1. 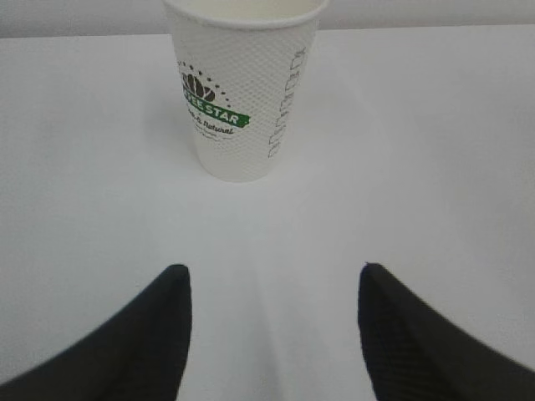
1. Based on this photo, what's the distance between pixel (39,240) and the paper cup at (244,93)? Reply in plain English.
I'd say 5.7 inches.
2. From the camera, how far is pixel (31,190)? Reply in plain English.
About 10.4 inches.
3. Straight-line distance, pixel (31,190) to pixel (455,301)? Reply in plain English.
Somewhere around 10.4 inches.
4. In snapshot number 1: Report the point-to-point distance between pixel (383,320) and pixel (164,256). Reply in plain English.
It comes to 6.6 inches.
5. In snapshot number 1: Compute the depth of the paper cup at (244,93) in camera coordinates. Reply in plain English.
8.8 inches, roughly.
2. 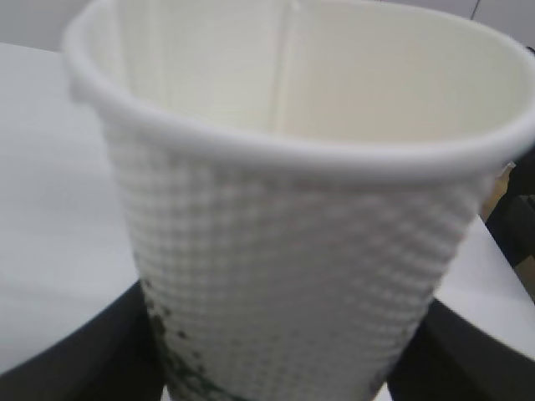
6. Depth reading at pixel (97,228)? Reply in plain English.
Around 10.1 inches.
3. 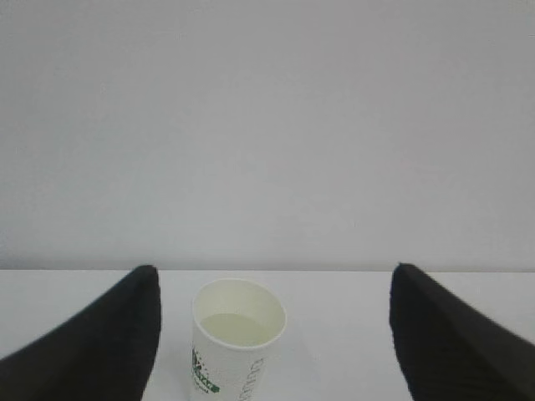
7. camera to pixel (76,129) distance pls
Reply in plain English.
That's 18.5 inches.
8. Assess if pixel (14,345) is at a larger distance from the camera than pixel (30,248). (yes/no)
No.
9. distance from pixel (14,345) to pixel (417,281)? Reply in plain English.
16.8 inches or so.
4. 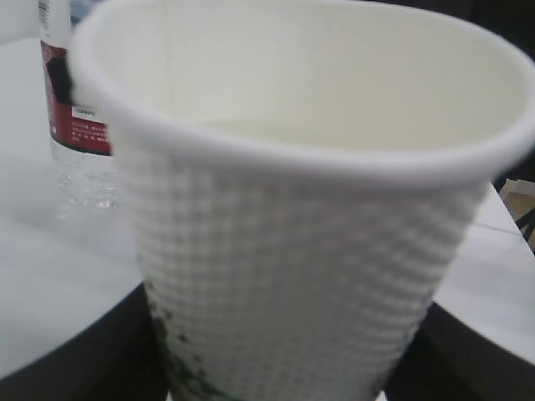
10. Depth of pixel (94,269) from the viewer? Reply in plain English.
9.0 inches, roughly.
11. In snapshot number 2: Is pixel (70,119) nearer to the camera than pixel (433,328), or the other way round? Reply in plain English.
Pixel (433,328), I think.
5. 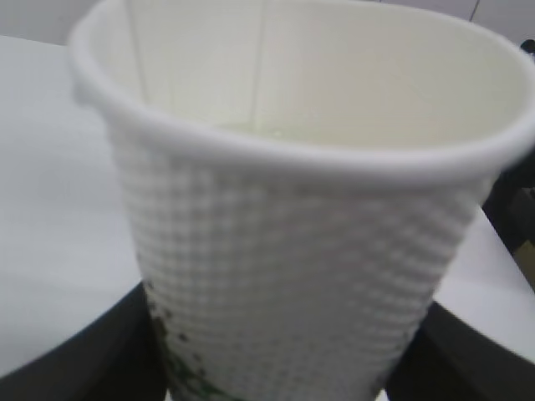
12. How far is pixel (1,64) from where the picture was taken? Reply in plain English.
It's 16.5 inches away.
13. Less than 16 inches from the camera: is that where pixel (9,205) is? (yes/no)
Yes.
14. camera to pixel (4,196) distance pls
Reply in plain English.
Pixel (4,196) sits about 10.3 inches away.
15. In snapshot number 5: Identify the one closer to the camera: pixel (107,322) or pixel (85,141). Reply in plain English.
Pixel (107,322), by the look of it.
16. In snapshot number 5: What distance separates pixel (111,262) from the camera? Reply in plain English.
9.1 inches, roughly.
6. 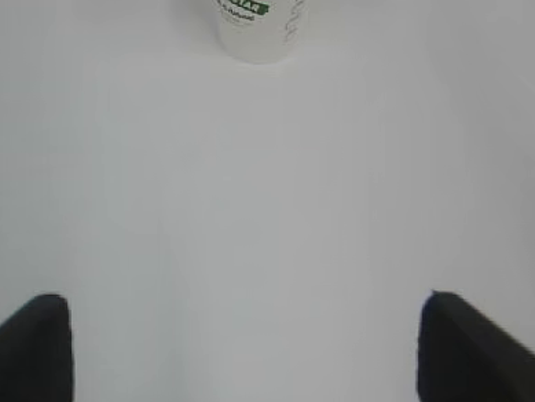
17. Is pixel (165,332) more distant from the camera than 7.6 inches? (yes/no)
Yes.
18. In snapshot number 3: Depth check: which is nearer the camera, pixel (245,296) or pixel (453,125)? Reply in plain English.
Pixel (245,296) is nearer.
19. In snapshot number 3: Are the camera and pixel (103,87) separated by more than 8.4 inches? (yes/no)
Yes.
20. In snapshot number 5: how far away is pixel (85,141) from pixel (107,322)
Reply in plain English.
I'd say 11.3 inches.
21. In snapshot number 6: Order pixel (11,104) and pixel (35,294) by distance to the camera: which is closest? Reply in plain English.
Pixel (35,294) is nearer.
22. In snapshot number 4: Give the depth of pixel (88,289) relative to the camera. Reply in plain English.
8.5 inches, roughly.
